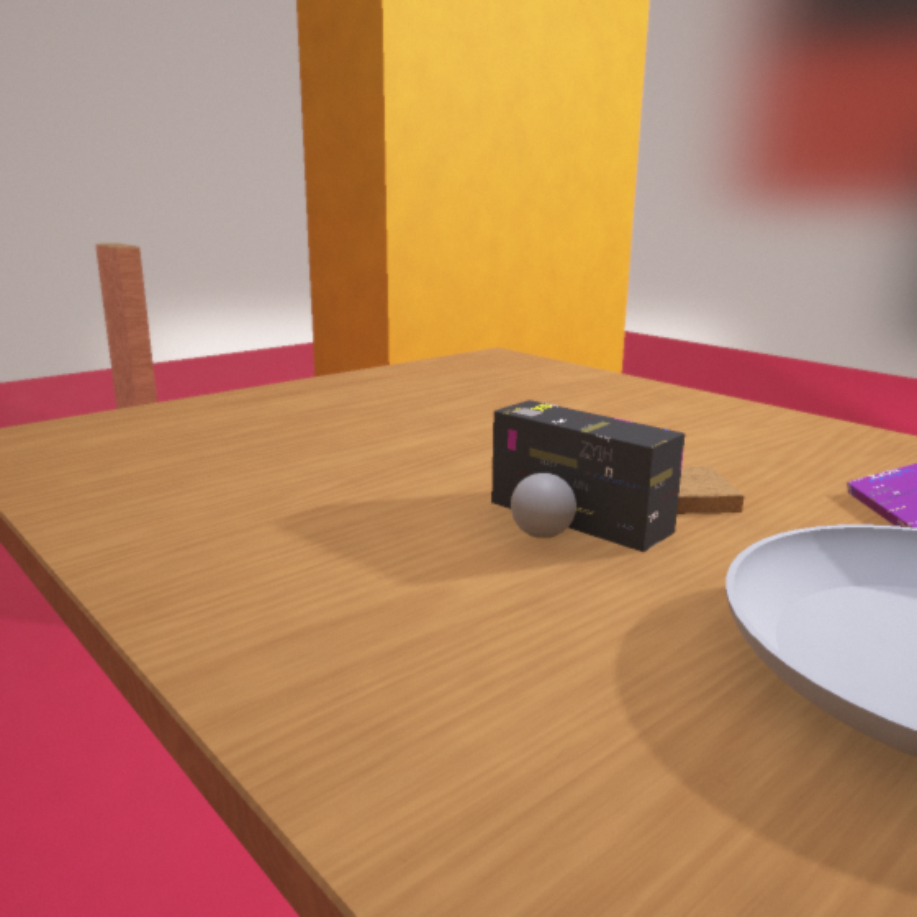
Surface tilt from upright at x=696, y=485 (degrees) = 90
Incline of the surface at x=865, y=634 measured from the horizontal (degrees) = 0
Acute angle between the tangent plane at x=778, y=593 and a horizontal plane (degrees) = 34
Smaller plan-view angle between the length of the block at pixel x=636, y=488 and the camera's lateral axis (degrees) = 41
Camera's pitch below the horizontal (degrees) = 19
